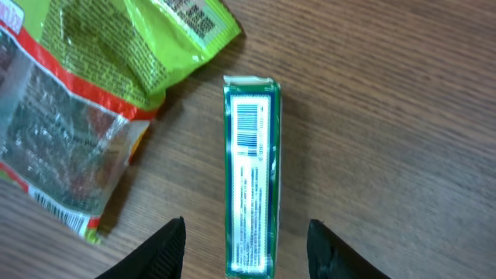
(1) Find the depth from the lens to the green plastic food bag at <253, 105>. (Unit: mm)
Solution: 104 mm.
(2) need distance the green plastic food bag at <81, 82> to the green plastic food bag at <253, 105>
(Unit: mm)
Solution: 83 mm.
